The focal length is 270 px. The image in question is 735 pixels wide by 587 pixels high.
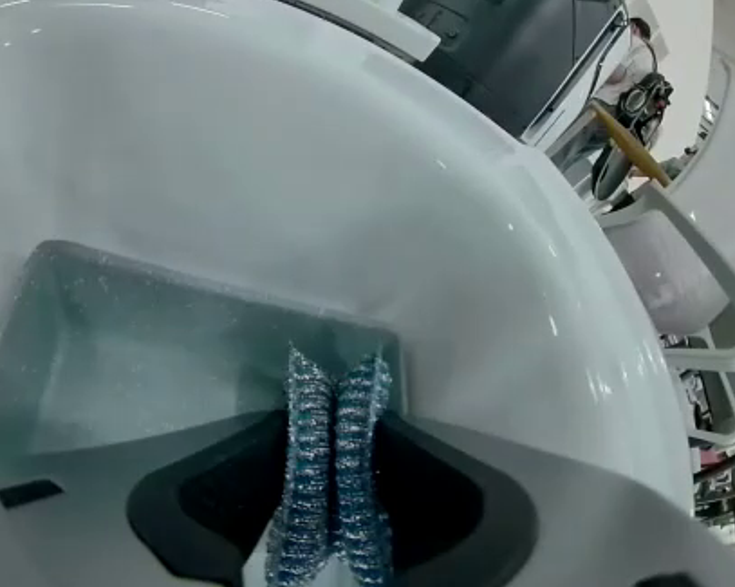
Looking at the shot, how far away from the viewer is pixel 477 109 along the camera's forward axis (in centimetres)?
73.7

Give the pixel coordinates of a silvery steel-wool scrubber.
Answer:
[320, 475]

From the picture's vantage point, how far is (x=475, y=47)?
1.982 feet

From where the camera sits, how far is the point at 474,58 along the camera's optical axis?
62.5cm

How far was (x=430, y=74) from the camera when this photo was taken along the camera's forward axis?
72.0 centimetres

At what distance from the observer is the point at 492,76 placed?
647mm

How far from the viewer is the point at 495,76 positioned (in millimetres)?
647

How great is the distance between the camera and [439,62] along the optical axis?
0.684 meters

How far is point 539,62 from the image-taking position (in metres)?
0.602

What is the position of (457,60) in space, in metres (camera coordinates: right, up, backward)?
(0.288, 0.696, -0.652)
